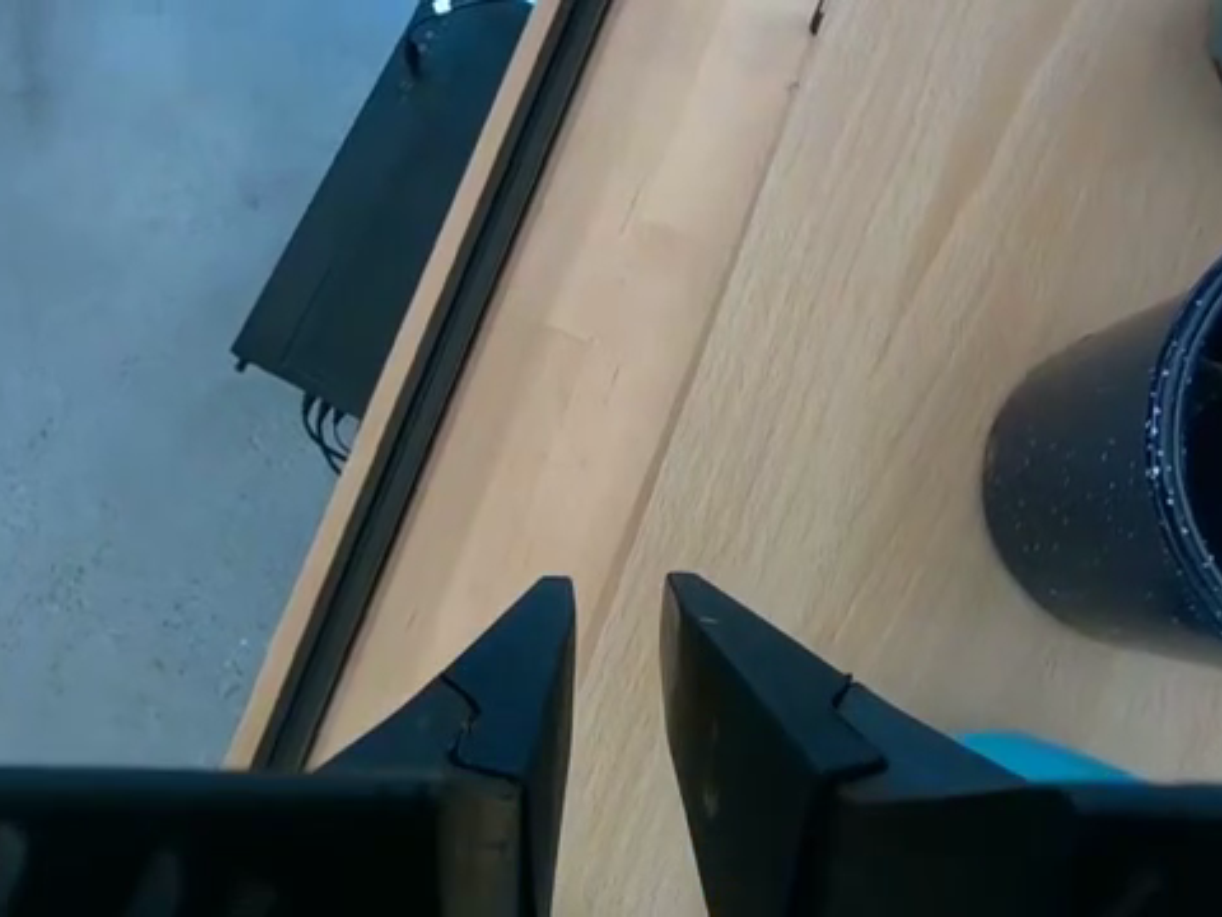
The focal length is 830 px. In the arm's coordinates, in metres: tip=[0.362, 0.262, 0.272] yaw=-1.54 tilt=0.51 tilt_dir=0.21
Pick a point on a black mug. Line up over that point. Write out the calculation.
Black mug: pixel (1167, 457)
Where the gripper would land: (627, 599)
Gap right in the image: about 0.101 m
Gap up in the image: about 0.027 m
Image right, in the arm's axes = (cos(yaw), sin(yaw)) = (cos(-1.54), sin(-1.54)) = (0.031, -1.000)
Image up, in the arm's axes = (-sin(yaw), cos(yaw)) = (1.000, 0.031)
Move = gap right * image right + gap up * image up = 0.101 * (0.031, -1.000) + 0.027 * (1.000, 0.031) = (0.030, -0.100) m
New position = tip + move = (0.362, 0.262) + (0.030, -0.100) = (0.392, 0.162) m
Length of the move = sqrt(0.030^2 + (-0.100)^2) = 0.104 m
Lined up before the move (within 0.02 m)? 0.104 >= 0.02, so no
